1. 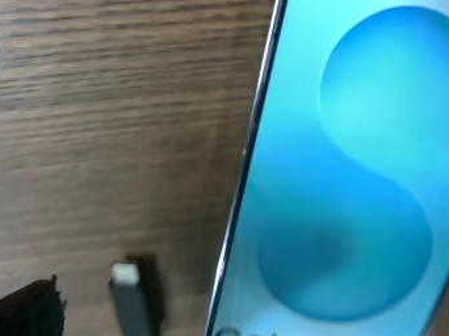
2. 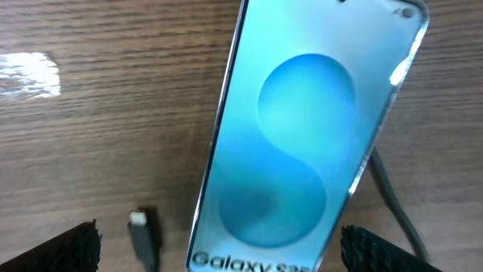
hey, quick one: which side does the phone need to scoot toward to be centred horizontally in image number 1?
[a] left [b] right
[a]
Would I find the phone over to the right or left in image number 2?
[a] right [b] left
[a]
